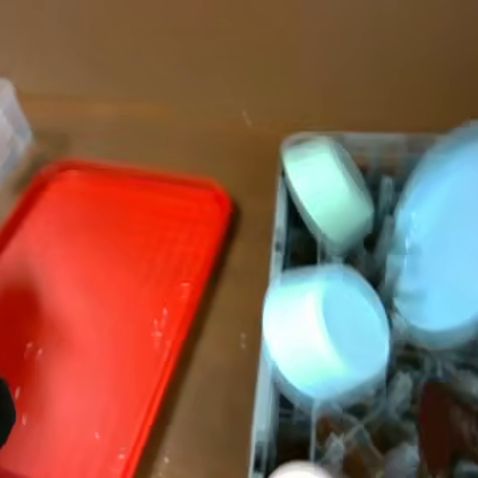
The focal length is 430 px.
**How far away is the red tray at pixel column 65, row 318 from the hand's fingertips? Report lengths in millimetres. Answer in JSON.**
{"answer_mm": 449}

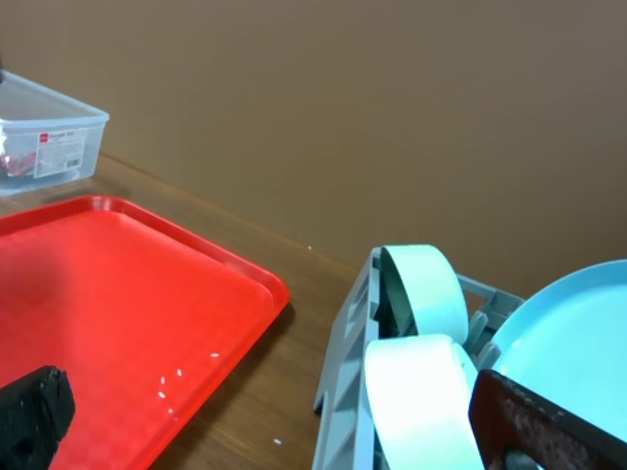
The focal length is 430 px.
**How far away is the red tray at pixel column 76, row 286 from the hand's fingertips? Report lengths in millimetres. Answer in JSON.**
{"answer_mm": 358}

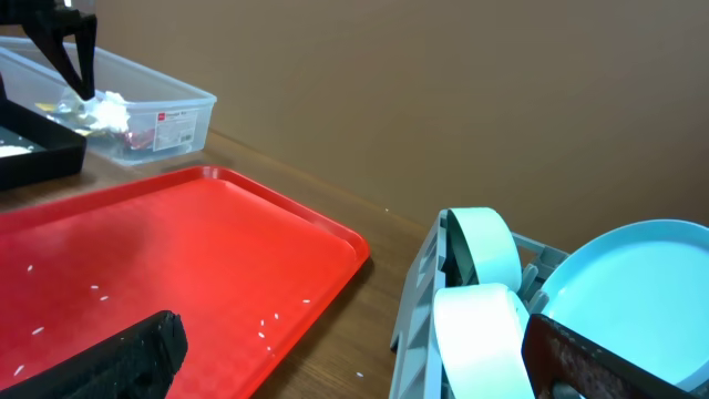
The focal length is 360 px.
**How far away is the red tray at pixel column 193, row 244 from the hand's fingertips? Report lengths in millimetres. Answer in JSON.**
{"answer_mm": 356}

